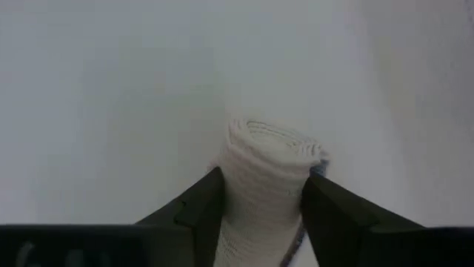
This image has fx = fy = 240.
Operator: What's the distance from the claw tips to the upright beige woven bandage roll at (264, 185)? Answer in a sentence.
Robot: Right now, the upright beige woven bandage roll at (264, 185) is 0.016 meters from the gripper tips.
